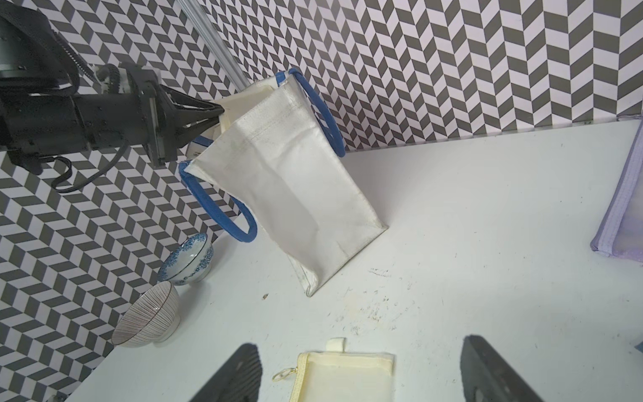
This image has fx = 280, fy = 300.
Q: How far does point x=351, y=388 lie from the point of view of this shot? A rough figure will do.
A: about 0.28 m
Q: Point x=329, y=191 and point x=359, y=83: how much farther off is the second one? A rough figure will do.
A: about 0.19 m
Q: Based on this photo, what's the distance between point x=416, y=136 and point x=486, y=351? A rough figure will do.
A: about 0.53 m
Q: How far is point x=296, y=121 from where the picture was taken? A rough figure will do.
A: about 0.34 m
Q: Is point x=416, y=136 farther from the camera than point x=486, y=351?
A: yes
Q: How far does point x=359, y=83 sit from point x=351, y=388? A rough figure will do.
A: about 0.49 m
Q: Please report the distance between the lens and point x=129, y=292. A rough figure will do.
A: about 0.67 m
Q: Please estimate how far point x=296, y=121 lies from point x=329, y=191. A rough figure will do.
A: about 0.10 m
